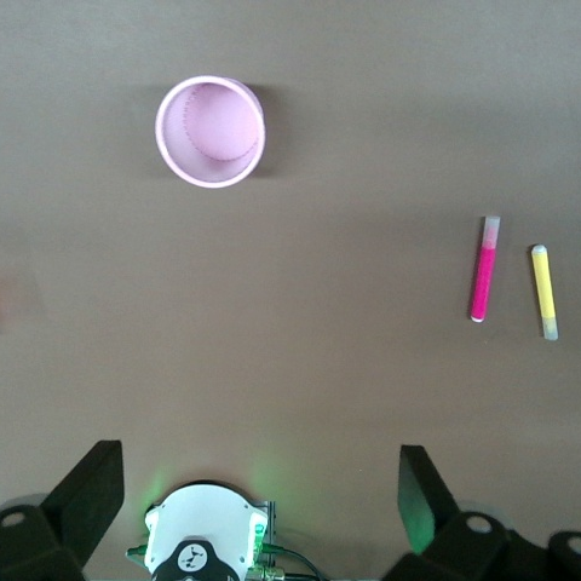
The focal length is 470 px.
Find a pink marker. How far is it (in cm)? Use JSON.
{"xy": [493, 220], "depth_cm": 52.1}
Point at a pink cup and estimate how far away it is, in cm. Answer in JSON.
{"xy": [210, 126], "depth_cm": 47.4}
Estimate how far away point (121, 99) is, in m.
0.465
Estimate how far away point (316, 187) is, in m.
0.506
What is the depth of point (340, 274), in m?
0.553
